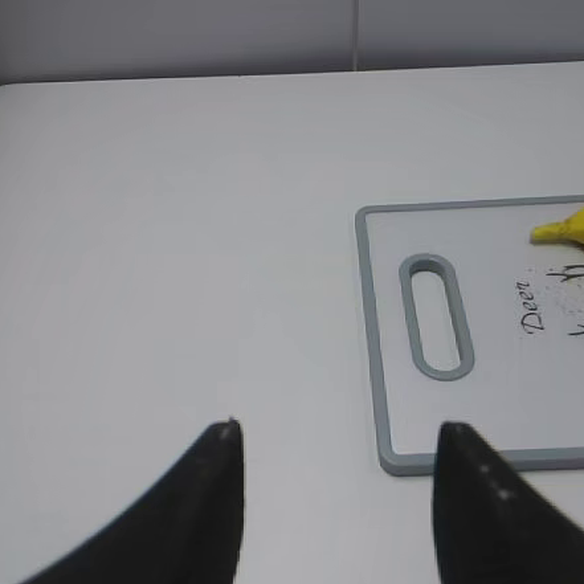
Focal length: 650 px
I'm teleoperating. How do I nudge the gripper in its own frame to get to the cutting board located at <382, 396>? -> right by 3.1cm, down by 12.6cm and forward by 25.5cm
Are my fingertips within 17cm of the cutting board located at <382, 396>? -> no
